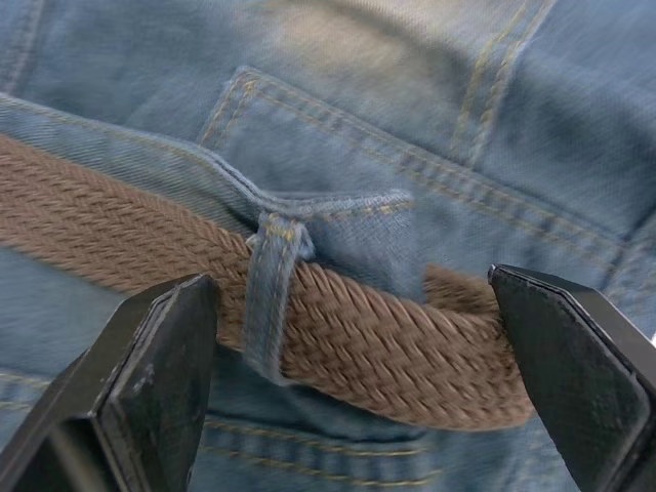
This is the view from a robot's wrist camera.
Q: how much deeper in the frame is the surface at column 357, row 36 than the surface at column 567, row 415
Tell me briefly.
A: By about 6.8cm.
Q: How far into the scene is the surface at column 161, row 321, counting from the camera? Tell me briefly.
A: I'd estimate 7.1cm.
Q: Can you tell me which is farther away, the surface at column 277, row 154 or the surface at column 97, row 188? Tell me briefly.
A: I think the surface at column 277, row 154.
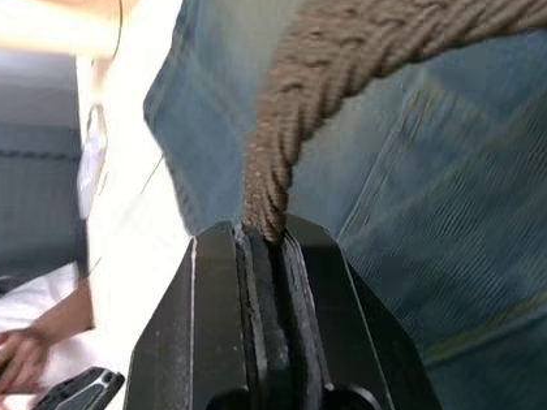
Q: how much deeper in the frame is the surface at column 167, row 164 than the surface at column 266, row 123
Tell me briefly.
A: By about 30.7cm.
Q: How far into the scene is the surface at column 443, row 44, counting from the camera? Tell me briefly.
A: I'd estimate 6.5cm.
Q: Can you tell me which is farther away, the surface at column 67, row 33 or the surface at column 508, row 391? Tell me briefly.
A: I think the surface at column 67, row 33.
